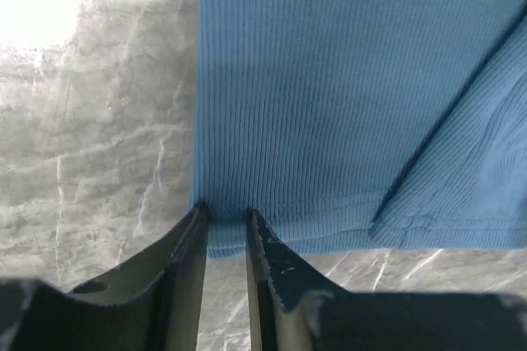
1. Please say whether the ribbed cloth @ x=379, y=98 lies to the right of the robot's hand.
yep
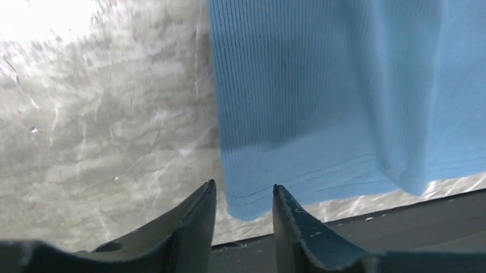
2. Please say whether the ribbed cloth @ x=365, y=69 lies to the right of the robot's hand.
yep
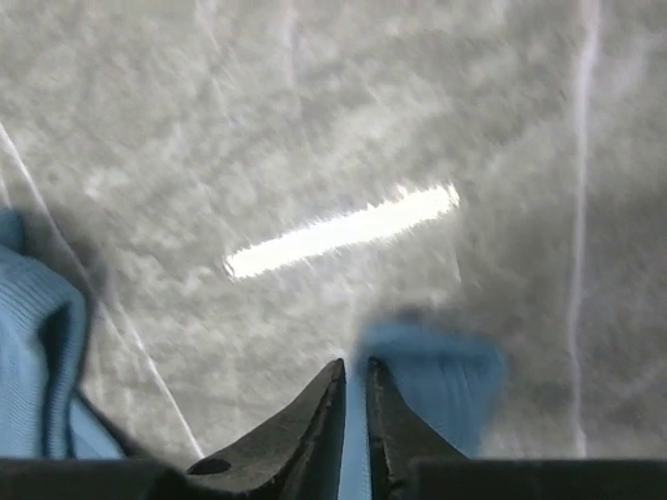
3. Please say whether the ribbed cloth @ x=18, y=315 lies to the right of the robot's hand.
nope
